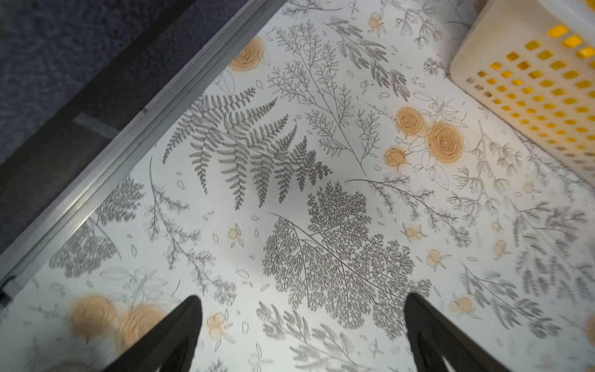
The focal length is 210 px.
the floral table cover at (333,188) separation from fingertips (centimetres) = 11.0
